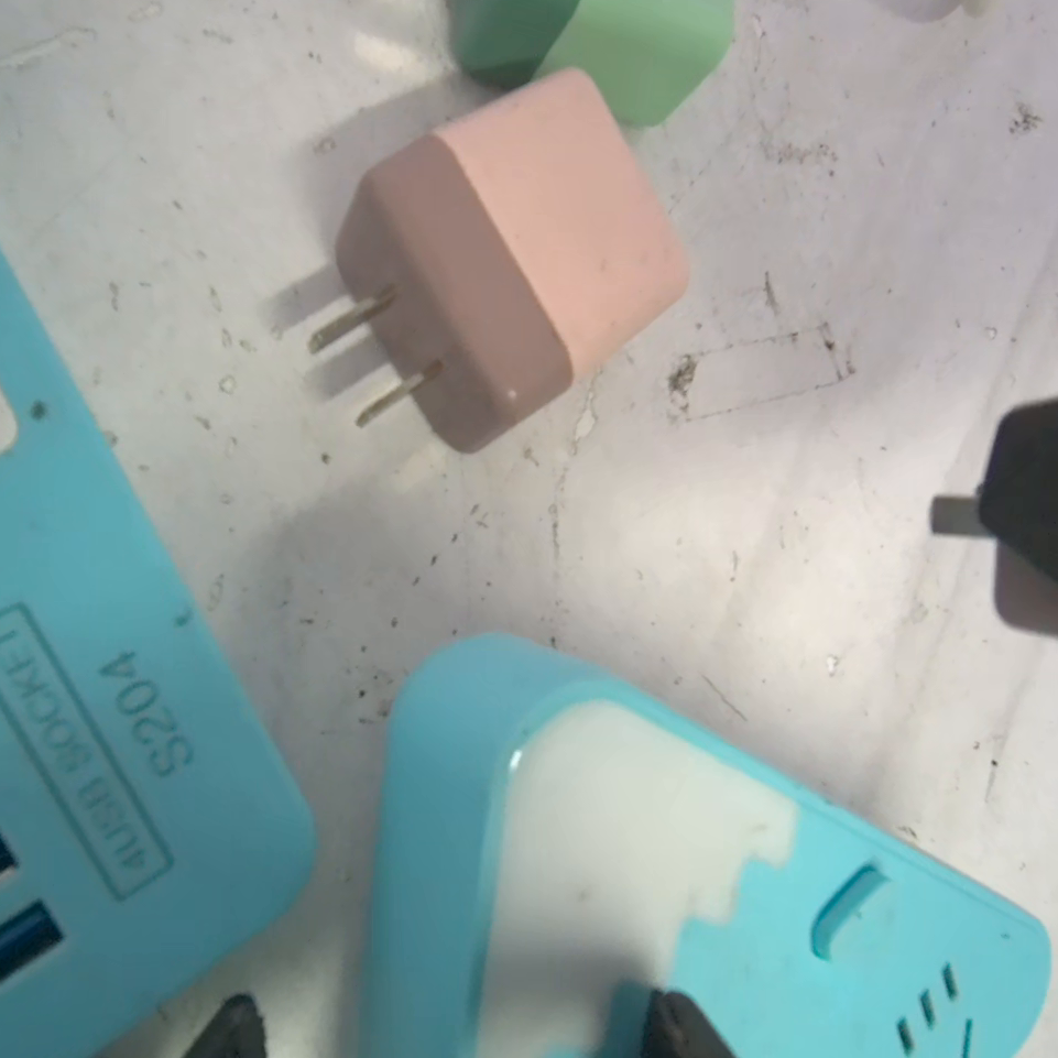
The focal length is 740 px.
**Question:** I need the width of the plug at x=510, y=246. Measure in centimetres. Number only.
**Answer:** 5.0

